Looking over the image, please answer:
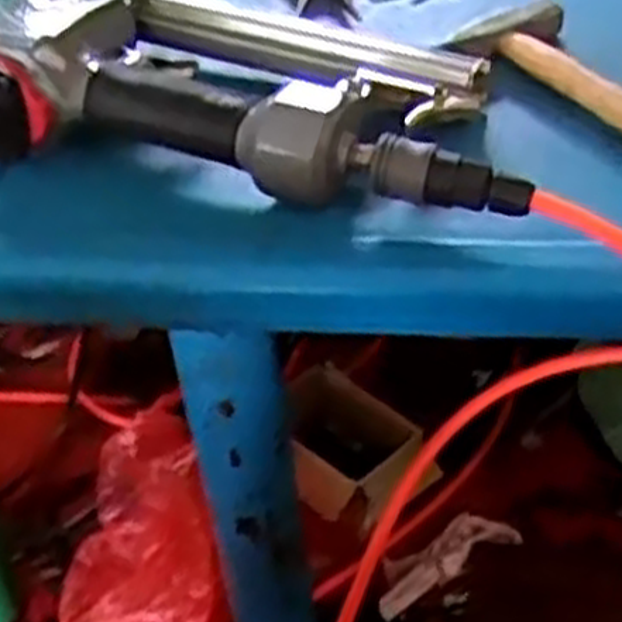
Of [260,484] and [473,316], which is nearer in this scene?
[473,316]

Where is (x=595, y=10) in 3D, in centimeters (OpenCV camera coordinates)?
(18.6, -19.7, 70.6)

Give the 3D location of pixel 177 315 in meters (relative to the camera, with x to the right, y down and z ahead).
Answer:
(-0.061, 0.002, 0.510)

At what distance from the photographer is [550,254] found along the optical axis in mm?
489

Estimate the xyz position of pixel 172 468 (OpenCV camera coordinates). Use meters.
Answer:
(-0.112, 0.128, 0.920)

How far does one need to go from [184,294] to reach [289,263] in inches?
1.95

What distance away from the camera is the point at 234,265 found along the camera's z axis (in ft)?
1.67

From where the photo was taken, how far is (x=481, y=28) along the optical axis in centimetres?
62.7

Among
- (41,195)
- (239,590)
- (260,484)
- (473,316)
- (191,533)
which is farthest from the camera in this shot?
(191,533)

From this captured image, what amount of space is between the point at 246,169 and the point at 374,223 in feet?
0.22

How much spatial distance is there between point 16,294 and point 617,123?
0.30 m

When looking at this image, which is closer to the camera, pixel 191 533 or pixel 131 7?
pixel 131 7

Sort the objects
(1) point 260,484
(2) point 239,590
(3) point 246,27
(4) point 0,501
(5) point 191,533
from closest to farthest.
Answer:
1. (3) point 246,27
2. (1) point 260,484
3. (2) point 239,590
4. (5) point 191,533
5. (4) point 0,501

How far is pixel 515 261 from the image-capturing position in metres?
0.49

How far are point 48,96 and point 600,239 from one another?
0.27m

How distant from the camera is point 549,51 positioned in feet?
1.96

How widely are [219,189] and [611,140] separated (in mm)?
199

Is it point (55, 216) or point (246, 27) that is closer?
point (55, 216)

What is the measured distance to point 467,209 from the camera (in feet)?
1.62

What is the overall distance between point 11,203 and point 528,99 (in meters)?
0.27

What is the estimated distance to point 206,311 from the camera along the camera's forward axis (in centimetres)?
50.9

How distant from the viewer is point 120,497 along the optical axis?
93.8 centimetres

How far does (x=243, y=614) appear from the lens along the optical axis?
0.81 m
